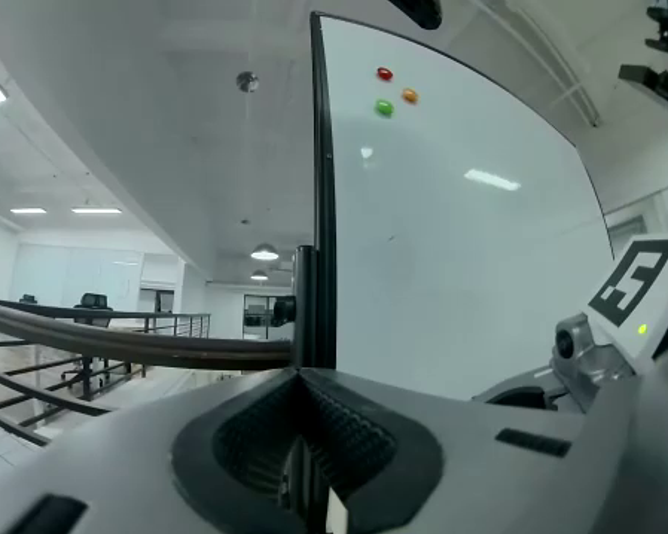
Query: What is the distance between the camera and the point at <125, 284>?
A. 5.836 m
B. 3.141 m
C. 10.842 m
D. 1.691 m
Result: B.
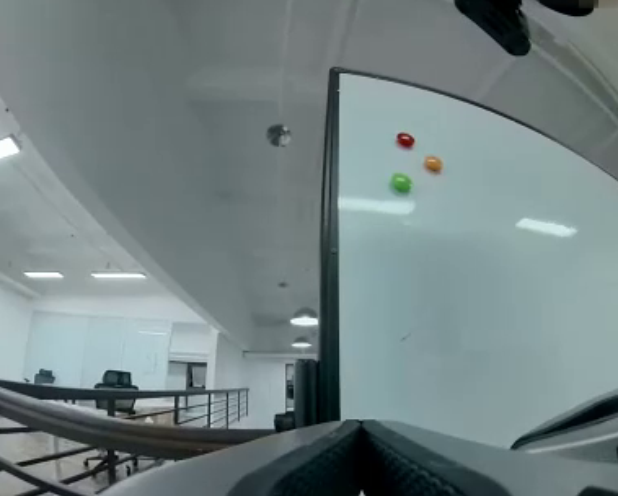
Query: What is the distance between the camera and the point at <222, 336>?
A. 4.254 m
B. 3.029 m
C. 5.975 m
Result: A.
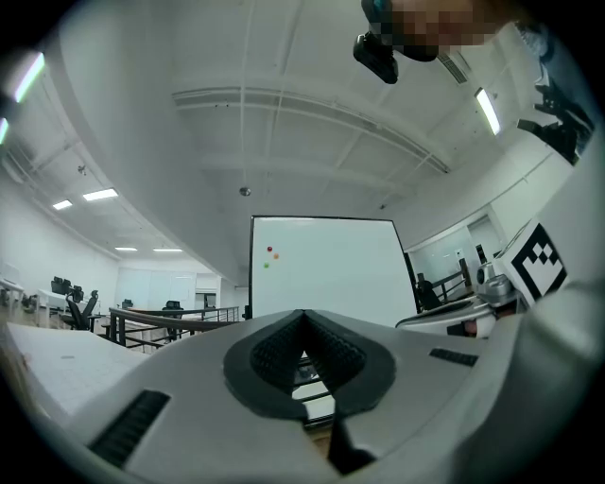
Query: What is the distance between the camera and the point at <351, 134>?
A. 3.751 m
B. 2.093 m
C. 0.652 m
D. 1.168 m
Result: B.
